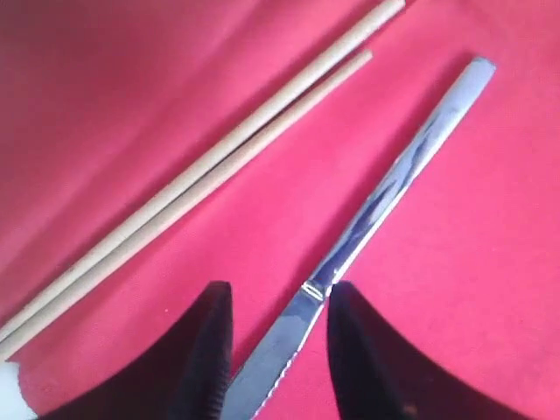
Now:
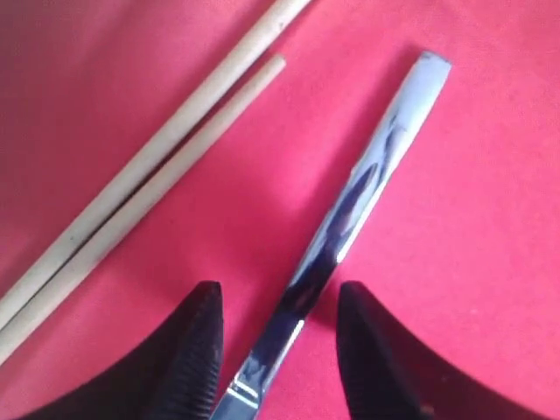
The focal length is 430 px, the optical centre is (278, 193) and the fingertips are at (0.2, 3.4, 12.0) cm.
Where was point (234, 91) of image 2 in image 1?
[328, 74]
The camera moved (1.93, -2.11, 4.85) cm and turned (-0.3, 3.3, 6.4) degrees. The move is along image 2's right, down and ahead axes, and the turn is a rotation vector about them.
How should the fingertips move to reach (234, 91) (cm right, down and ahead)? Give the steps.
Match in image 1: (328, 74)
Lens distortion: small
Without the rotation = (328, 74) rotated by (0.3, -3.3, -6.4) degrees = (290, 69)
Parallax in x = 290 - 234 = 56 px
Pixels from centre = 290 - 278 = 12 px
Depth = (focal length · move right - pixels from centre · move ahead) / parallax = (430 · 1.93 - 12 · 4.85) / 56 = (829.9 - 58.2) / 56 = 771.7 / 56 = 13.8 cm
Right of the camera = (x - centre x) · depth / focal length = (234 - 278) · 13.8 / 430 = -1.4 cm
Down from the camera = (y - centre y) · depth / focal length = (91 - 193) · 13.8 / 430 = -3.3 cm
Offset = (right, down, depth) - fingertips = (-1.4, -3.3, 13.8) - (0.2, 3.4, 12.0) = (-1.6, -6.7, 1.8) cm
If I closed now, would that point be between the fingertips? no
